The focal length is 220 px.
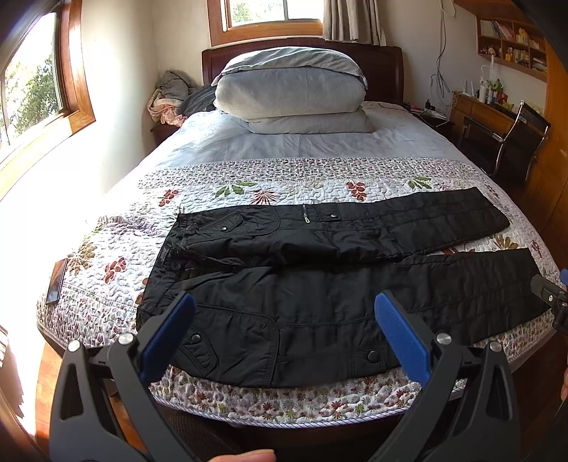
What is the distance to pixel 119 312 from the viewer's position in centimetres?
32.8

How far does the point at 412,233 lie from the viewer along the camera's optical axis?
1.456ft

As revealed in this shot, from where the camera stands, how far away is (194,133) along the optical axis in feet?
3.443

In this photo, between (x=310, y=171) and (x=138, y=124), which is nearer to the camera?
(x=310, y=171)

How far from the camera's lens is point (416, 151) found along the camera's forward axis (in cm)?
79.8

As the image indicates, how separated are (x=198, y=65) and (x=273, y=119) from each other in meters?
1.413

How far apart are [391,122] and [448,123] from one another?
3.339 feet

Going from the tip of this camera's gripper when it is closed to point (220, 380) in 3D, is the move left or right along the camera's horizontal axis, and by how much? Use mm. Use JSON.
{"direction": "left", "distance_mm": 93}

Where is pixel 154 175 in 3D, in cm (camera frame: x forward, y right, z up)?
(77.6, -54.9, 24.3)

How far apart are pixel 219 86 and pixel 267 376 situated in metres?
1.065

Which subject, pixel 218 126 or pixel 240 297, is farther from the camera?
pixel 218 126

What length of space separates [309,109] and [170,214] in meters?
0.756

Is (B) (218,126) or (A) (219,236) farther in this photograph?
(B) (218,126)

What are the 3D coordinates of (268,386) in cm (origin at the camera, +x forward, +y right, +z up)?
(24.9, -2.3, -21.2)

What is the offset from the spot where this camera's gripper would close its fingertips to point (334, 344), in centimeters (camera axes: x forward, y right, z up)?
(16.2, 7.5, -13.2)

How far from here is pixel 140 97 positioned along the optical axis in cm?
133.7

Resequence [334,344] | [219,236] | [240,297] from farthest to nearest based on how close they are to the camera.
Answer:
[219,236] > [240,297] > [334,344]

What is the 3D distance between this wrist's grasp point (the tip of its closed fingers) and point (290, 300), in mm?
231

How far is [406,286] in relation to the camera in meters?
0.353

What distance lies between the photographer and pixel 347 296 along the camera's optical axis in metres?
0.353

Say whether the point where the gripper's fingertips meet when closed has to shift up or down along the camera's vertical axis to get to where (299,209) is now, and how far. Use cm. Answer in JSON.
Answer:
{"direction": "up", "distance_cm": 9.6}

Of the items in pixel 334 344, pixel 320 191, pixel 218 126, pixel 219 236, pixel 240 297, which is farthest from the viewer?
pixel 218 126

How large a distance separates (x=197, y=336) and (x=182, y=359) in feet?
0.157

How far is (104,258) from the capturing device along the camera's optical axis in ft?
1.417

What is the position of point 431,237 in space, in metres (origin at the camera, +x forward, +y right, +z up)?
(0.426, 0.338, -0.008)

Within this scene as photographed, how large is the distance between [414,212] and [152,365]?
1.931 ft

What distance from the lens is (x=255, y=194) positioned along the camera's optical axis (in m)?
0.644
